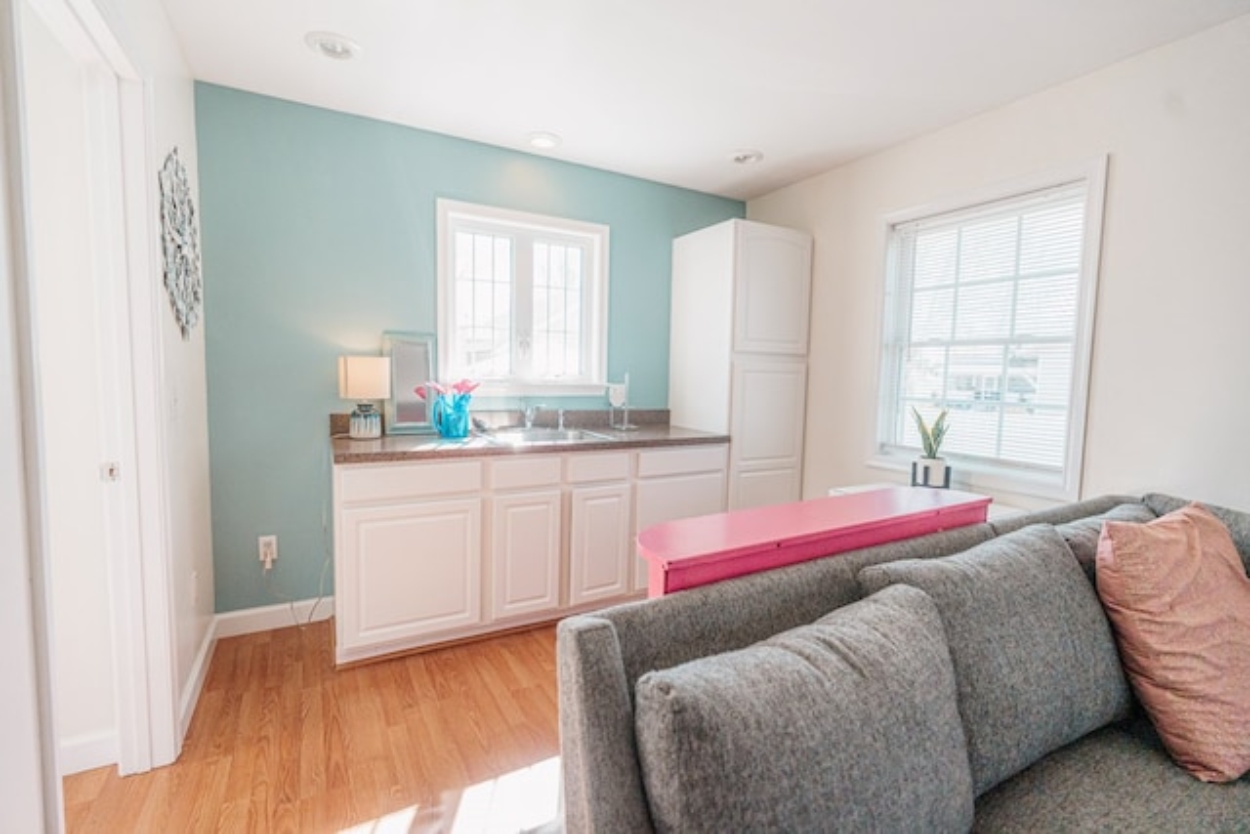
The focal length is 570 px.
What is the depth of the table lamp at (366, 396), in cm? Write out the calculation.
Edge pixels: (364, 355), (364, 439)
True size ≈ 38.0 cm
Apparent size = 439 − 355 = 84 px
Depth = focal length × true size / apparent size = 570 × 38.0 / 84 = 257.9 cm
